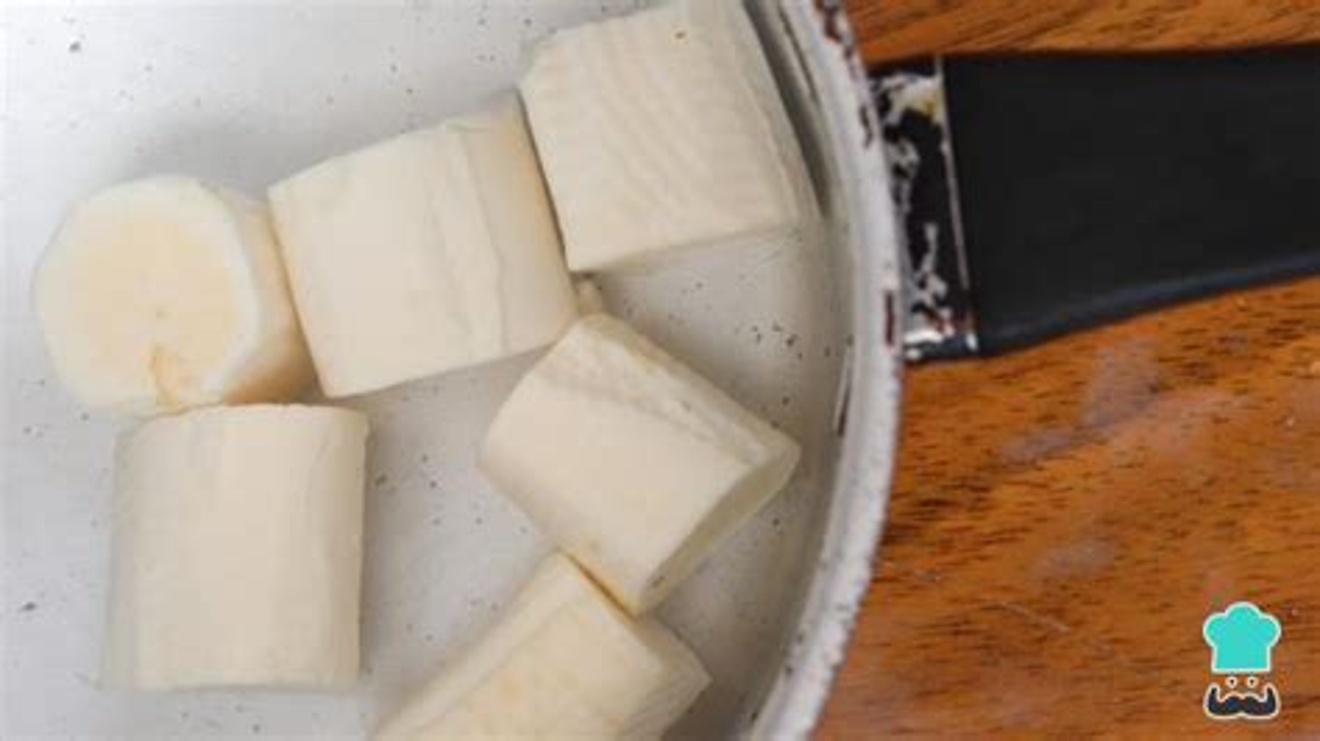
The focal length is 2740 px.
| the peeled cassava piece at (630, 458) distance from viewpoint | 598 mm |
| the peeled cassava piece at (630, 458) grasp width | 49 mm |
